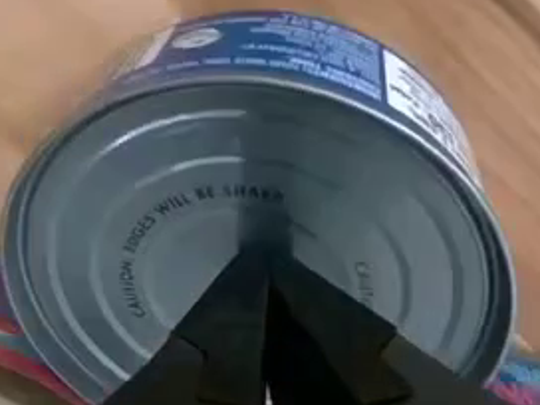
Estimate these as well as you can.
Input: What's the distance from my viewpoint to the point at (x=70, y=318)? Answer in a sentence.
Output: It's 112 mm away.
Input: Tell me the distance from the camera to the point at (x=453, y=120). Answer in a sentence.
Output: I'd say 109 mm.
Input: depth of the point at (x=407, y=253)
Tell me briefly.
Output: 102 mm, roughly.
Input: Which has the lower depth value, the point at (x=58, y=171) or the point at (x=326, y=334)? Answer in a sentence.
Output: It looks like the point at (x=326, y=334) is nearer.
